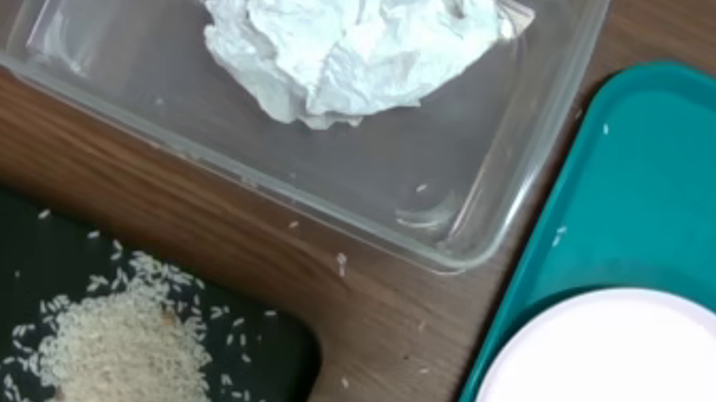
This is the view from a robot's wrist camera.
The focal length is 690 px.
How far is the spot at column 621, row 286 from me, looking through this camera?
42.0cm.

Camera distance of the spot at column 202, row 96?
43.0cm.

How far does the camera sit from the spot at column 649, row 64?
42.1cm.

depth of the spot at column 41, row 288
42.4cm.

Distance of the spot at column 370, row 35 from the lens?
39.4cm.

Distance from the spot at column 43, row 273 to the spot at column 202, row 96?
14.6cm.

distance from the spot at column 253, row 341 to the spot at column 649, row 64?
29.5cm.

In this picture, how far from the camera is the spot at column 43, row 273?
42.4cm.

